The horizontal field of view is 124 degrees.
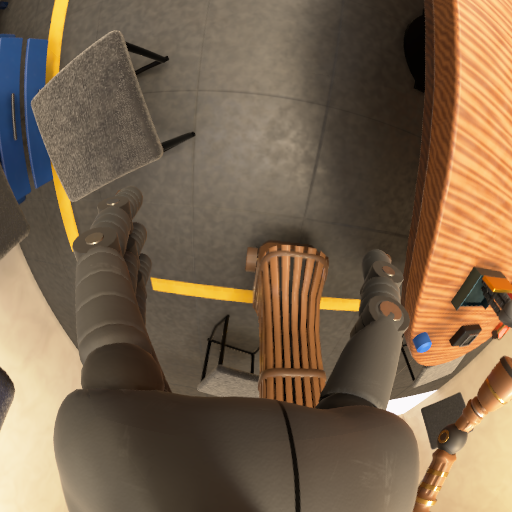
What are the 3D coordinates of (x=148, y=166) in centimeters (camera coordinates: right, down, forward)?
(-56.1, -46.7, 108.8)

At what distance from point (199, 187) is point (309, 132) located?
2.004 feet

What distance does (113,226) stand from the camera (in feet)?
0.259

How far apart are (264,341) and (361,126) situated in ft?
3.552

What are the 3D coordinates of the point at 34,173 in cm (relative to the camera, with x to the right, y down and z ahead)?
(-108.8, -40.5, 74.8)

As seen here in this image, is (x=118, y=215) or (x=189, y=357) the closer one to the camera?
(x=118, y=215)

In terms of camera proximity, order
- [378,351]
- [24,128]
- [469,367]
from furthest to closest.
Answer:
[469,367]
[24,128]
[378,351]

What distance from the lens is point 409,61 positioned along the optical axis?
685 mm

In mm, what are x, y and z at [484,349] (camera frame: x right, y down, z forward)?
(3644, 1491, 2295)

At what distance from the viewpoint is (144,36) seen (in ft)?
2.246

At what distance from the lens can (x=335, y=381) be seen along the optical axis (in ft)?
0.214

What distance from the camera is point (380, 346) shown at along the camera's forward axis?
2.79 inches

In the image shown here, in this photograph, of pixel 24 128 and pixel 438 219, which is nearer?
pixel 438 219

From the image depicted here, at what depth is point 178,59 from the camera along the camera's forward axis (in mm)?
778

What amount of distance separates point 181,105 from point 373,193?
107.1 centimetres

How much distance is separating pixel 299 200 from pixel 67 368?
3.245 meters

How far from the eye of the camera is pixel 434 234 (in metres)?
0.405

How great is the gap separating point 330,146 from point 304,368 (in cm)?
98.7

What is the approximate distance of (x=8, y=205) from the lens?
387 millimetres

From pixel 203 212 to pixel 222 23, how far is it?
983 millimetres

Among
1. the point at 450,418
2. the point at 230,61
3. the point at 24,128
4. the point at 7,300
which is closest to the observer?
the point at 230,61

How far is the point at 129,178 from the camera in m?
1.123

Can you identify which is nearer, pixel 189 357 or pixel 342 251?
pixel 342 251
